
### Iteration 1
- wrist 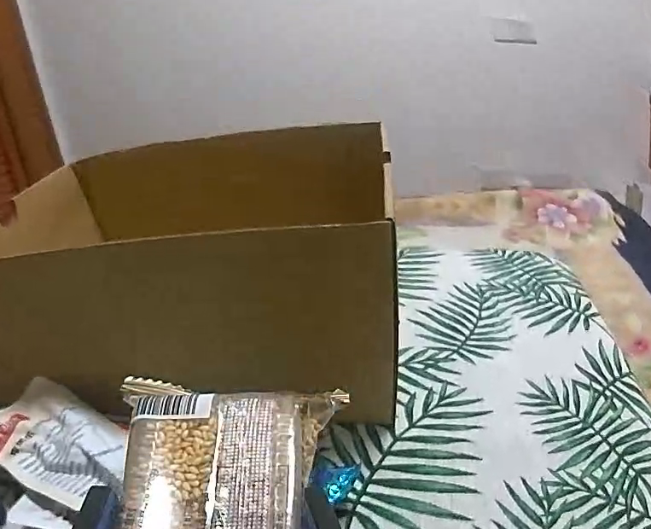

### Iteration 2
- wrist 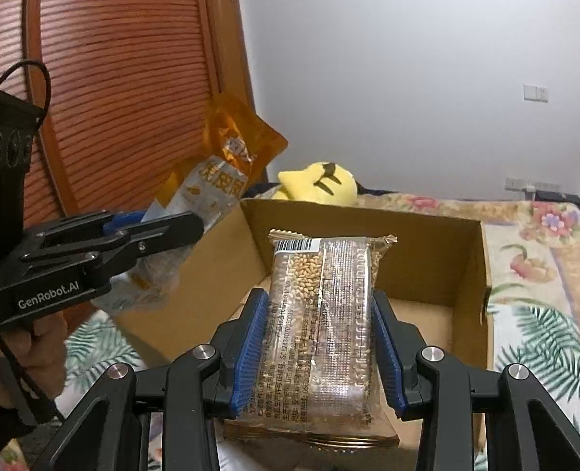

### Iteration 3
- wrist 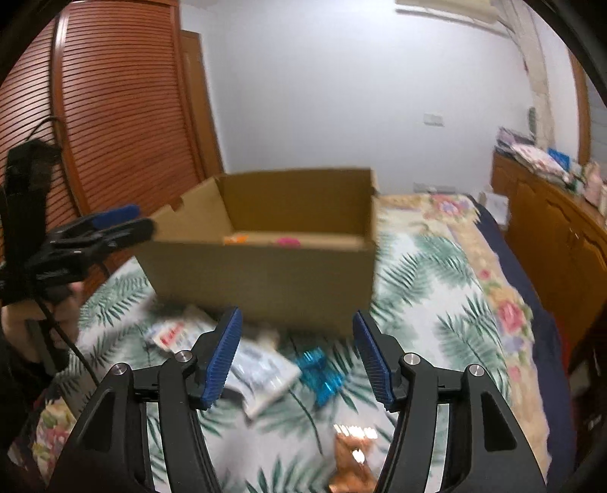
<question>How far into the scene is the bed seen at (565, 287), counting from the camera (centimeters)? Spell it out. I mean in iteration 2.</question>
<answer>fifty-six centimetres</answer>
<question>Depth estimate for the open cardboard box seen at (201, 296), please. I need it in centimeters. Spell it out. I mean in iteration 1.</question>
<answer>twenty-six centimetres</answer>
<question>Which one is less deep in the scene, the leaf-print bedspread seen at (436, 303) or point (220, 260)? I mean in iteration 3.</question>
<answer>point (220, 260)</answer>
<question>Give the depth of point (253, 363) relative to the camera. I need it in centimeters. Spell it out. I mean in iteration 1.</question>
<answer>twenty-eight centimetres</answer>
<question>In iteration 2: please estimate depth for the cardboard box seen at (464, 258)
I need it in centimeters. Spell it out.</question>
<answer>twenty-eight centimetres</answer>
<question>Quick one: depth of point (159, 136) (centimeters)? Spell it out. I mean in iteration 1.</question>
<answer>two hundred seventeen centimetres</answer>
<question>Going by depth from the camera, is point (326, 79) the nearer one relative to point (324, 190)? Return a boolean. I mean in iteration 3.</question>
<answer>false</answer>
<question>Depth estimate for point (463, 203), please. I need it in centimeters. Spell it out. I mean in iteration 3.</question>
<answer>one hundred two centimetres</answer>
